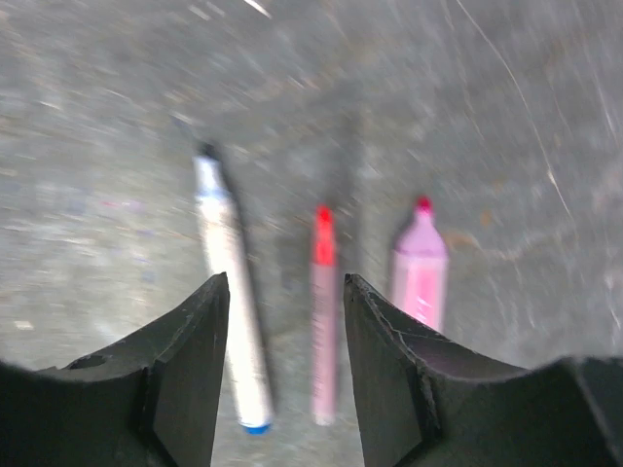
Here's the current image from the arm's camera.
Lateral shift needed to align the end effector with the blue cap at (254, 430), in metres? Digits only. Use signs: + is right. -0.016
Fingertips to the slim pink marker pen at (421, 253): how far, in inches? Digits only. 2.7
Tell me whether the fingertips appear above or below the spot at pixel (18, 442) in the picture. above
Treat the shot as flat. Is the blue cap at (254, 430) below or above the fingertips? below
